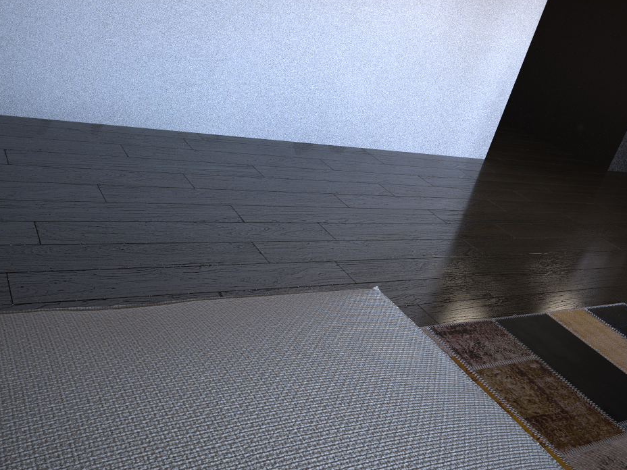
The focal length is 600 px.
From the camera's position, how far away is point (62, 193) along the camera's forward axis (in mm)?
2089

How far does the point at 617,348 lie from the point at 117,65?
7.79ft

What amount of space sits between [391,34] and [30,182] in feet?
6.98

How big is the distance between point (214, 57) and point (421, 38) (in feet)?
4.15

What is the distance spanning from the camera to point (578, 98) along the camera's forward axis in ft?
17.3

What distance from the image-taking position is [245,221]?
2.27 meters

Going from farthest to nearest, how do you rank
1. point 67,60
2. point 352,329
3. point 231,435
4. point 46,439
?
point 67,60
point 352,329
point 231,435
point 46,439

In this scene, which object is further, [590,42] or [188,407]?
[590,42]

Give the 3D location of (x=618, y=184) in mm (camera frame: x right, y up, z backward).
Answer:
(2368, 390, -4639)

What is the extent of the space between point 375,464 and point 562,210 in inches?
125

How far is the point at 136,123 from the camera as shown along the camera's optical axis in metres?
2.92

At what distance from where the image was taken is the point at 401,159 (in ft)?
12.0

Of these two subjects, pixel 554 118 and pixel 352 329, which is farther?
pixel 554 118

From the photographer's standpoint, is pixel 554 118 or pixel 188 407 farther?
pixel 554 118

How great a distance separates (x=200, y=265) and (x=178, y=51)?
1392 mm

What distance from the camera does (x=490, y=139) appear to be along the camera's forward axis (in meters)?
4.18

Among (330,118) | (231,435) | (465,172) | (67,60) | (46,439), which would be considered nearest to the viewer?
(46,439)

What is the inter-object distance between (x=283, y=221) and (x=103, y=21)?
1.21 meters

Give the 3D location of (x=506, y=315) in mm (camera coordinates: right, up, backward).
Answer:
(683, -286, -2112)

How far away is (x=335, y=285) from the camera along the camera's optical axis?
1.99 m

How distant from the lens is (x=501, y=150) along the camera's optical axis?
15.2 ft

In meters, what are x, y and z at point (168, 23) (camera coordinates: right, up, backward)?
(-0.66, 0.97, -2.77)

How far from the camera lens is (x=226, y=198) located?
7.94 feet
